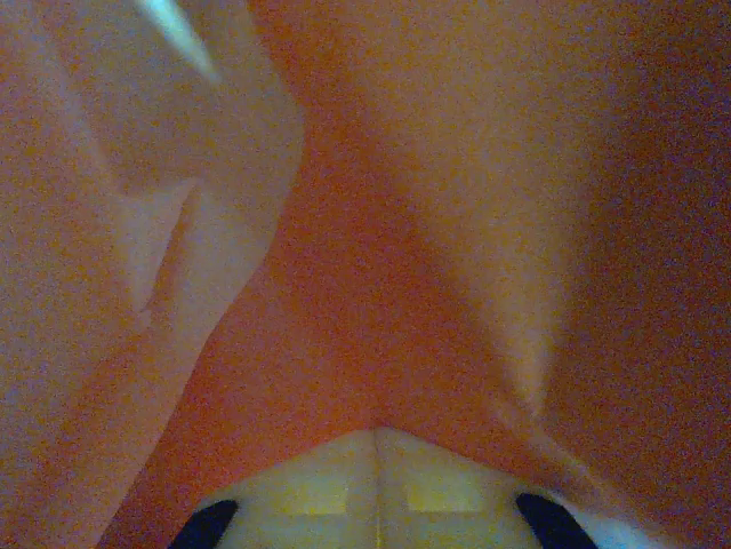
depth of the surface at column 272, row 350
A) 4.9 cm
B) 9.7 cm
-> B
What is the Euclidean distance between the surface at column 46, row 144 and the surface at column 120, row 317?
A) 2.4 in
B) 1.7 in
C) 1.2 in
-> B
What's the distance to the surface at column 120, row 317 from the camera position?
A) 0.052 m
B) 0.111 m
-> B
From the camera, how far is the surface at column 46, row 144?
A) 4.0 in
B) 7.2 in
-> A
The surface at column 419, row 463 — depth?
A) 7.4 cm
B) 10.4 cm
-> A
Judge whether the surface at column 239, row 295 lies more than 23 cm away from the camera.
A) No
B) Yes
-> A
